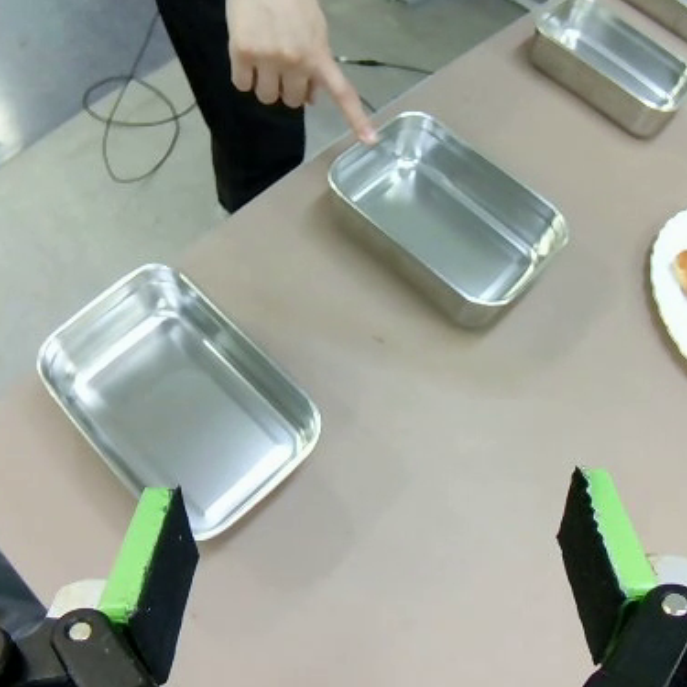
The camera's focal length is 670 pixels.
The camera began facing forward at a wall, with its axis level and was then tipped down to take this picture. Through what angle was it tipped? approximately 64 degrees
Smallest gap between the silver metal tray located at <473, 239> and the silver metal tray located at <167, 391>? approximately 12.7 cm
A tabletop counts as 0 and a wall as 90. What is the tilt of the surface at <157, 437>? approximately 2 degrees
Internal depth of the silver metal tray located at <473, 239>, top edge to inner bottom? approximately 4.9 cm
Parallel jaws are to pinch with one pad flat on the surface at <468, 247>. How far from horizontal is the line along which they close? approximately 89 degrees
